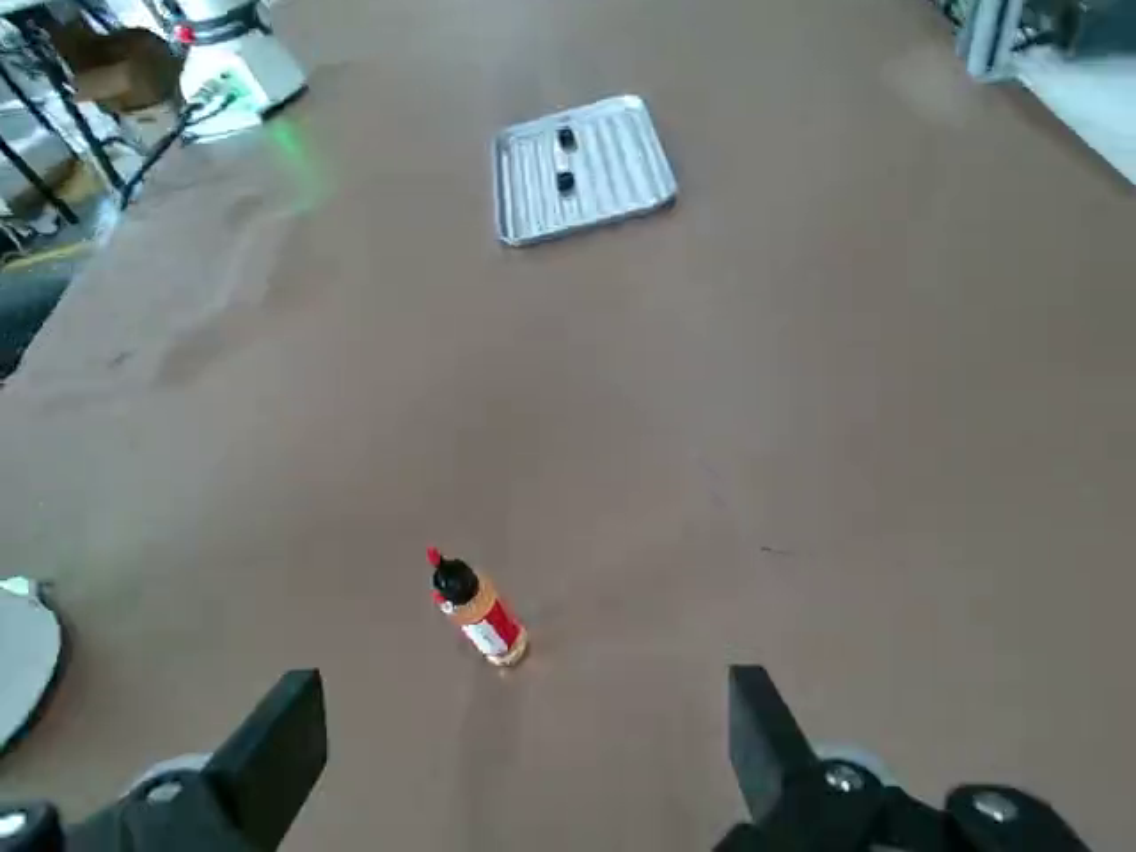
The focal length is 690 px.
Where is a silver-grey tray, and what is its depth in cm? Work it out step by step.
Position in the image: (600, 142)
Edge pixels: (496, 190), (661, 147)
Span in the image = √((661 - 496)² + (190 - 147)²) = 171 px
Physical span ≈ 19.8 cm
Distance = focal length × physical span / span in the image = 690 × 19.8 / 171 = 79.9 cm
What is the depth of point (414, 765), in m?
0.426
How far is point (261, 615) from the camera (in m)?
0.526
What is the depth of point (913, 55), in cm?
79.4
